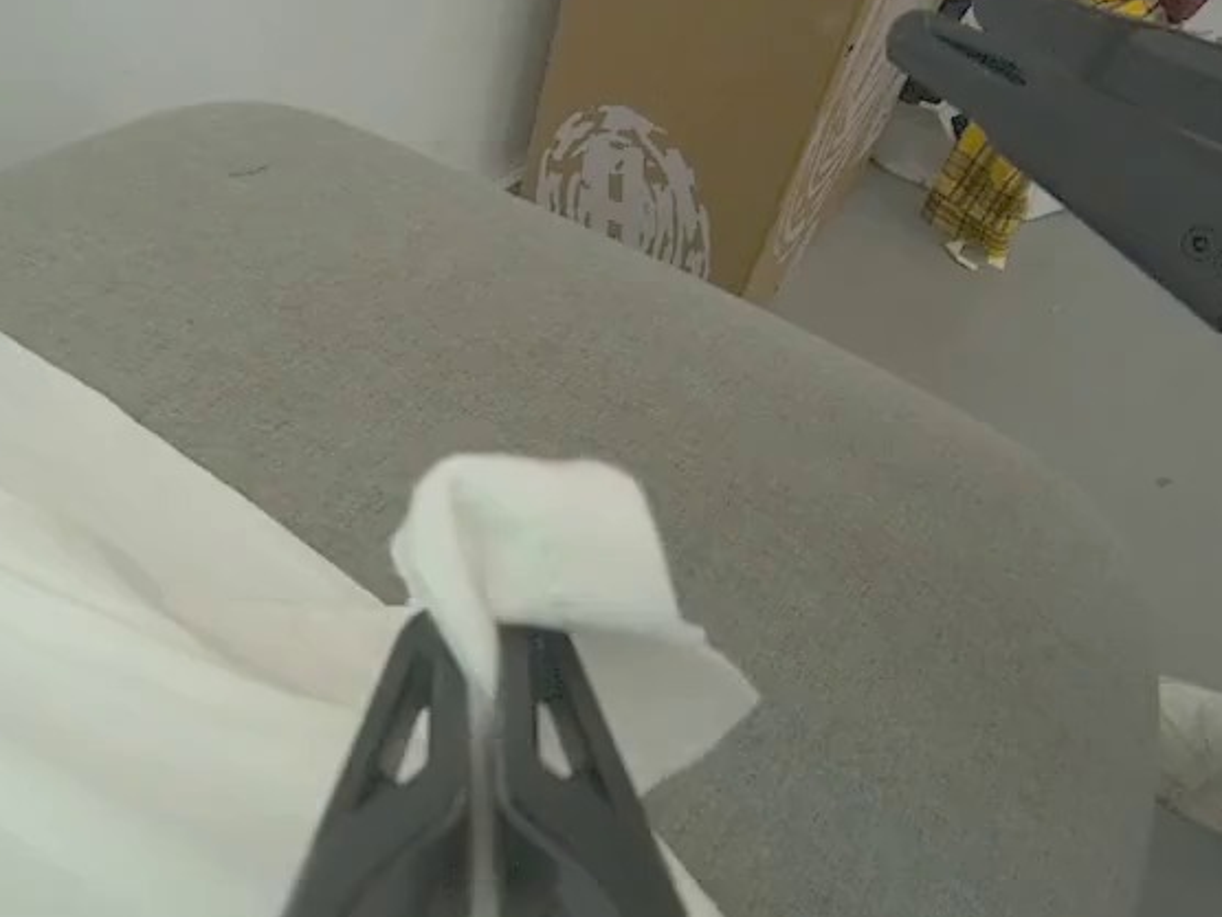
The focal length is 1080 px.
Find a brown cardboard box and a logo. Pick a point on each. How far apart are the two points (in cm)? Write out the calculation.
Brown cardboard box: pixel (697, 40), depth ~ 93.8 cm
Logo: pixel (609, 166), depth ~ 105.8 cm
Difference in the image plane ~ 10.1 cm
Depth difference = 105.8 - 93.8 = 12.0 cm
Straight-line distance = sqrt(difference in the image plane**2 + depth difference**2) = sqrt(10.1**2 + 12.0**2) = 15.7 cm
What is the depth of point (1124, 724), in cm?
33.8
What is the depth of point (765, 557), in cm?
34.3
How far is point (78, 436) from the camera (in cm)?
30.7
